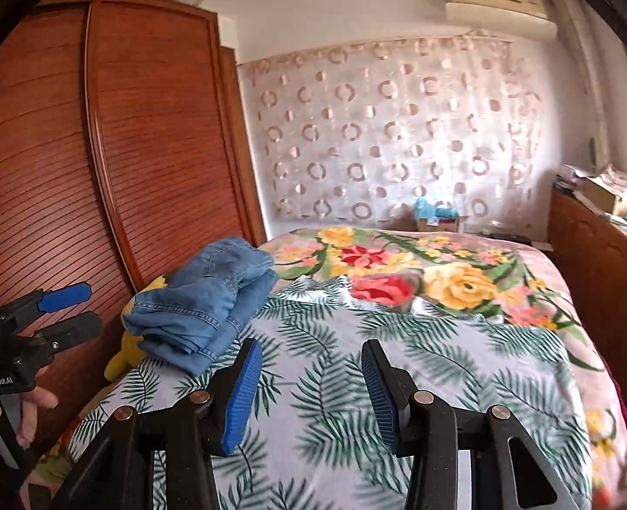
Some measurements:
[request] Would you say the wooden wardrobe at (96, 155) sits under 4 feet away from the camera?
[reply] Yes
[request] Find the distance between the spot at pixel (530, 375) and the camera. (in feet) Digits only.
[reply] 0.9
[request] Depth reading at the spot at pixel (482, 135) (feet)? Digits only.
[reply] 4.9
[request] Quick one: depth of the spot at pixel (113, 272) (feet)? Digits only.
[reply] 2.2
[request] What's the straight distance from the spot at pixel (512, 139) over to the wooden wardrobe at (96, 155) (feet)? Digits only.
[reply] 7.3
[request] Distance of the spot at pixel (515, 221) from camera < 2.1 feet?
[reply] No
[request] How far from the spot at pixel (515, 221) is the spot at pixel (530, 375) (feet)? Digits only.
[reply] 6.0
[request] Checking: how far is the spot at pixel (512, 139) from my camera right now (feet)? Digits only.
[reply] 4.6
